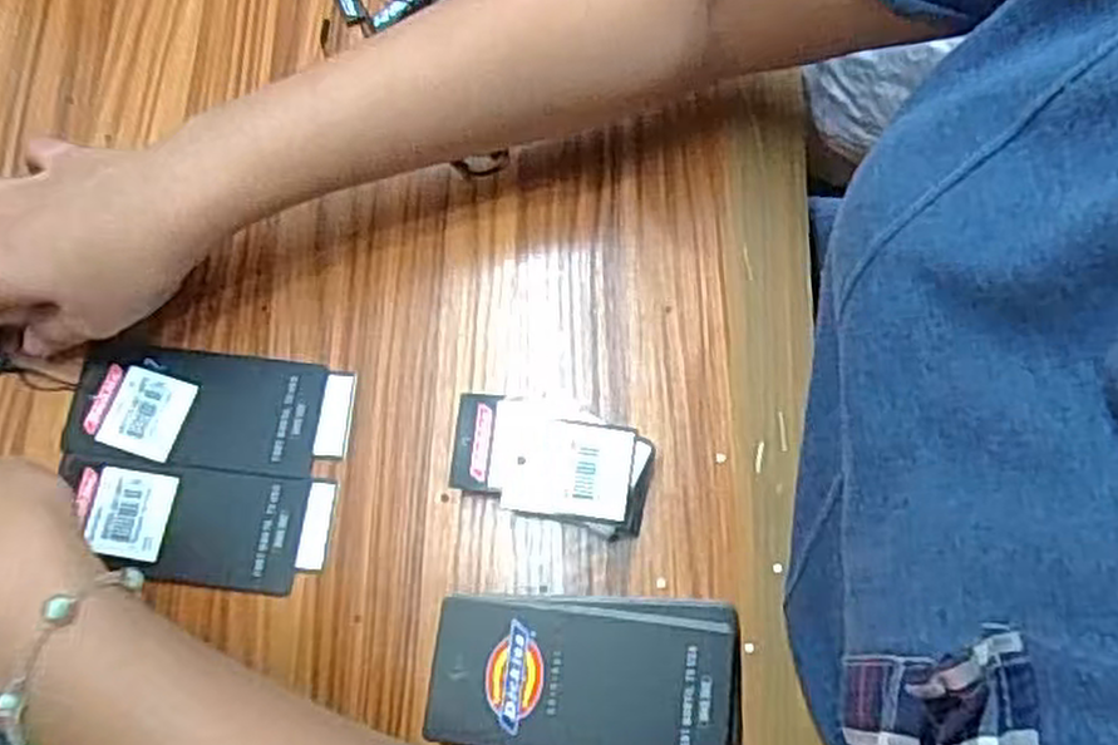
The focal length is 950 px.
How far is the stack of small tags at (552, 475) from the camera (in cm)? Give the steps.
Edge pixels: (453, 440), (649, 487)
Real size: about 8.2 cm
Size in the image = sqrt((649 - 453)^2 + (487 - 440)^2) = 202 px
Distance from the camera = focal length * real size / size in the image = 950 * 8.2 / 202 = 38.6 cm
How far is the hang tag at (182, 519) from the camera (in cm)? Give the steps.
Edge pixels: (77, 517), (331, 538)
Real size: about 10.6 cm
Size in the image = sqrt((331 - 77)^2 + (538 - 517)^2) = 255 px
Distance from the camera = focal length * real size / size in the image = 950 * 10.6 / 255 = 39.5 cm
